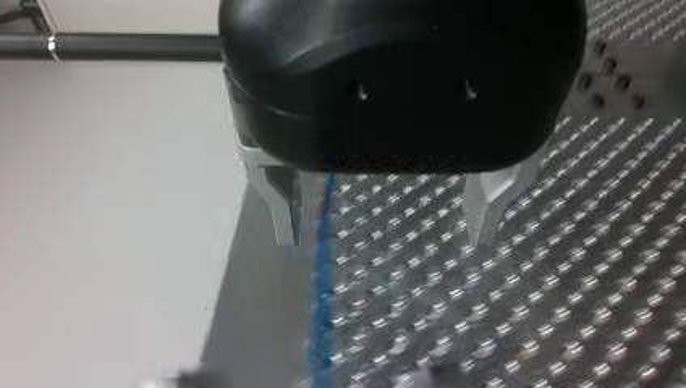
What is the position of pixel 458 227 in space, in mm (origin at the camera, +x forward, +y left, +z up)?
(289, -65, -11)

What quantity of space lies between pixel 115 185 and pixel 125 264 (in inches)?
3.23

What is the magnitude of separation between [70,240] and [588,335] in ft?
0.99

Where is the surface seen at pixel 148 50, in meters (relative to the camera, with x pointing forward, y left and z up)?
(0.521, 0.212, 0.167)

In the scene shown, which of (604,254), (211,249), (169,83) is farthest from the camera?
(169,83)

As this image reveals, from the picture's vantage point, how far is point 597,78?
40.5 centimetres

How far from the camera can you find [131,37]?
1.718ft

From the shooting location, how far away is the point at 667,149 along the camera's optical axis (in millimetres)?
339

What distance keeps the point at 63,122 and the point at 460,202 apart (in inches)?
13.20

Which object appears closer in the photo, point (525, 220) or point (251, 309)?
point (251, 309)

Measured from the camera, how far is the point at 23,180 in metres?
0.36

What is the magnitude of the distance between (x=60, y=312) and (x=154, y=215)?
8.1cm

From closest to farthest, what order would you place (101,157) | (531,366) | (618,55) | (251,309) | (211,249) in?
(531,366) → (251,309) → (211,249) → (101,157) → (618,55)

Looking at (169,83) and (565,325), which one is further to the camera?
(169,83)

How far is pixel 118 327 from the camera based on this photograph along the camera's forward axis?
0.26 m

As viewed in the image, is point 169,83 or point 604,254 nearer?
point 604,254

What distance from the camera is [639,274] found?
0.26 metres

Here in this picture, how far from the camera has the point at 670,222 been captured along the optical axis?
0.950ft

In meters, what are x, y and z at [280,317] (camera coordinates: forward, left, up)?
(0.247, 0.034, -0.055)

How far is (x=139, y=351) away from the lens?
24.8cm

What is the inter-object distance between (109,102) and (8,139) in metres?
0.08

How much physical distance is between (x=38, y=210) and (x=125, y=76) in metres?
0.20

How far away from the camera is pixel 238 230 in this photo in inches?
11.46
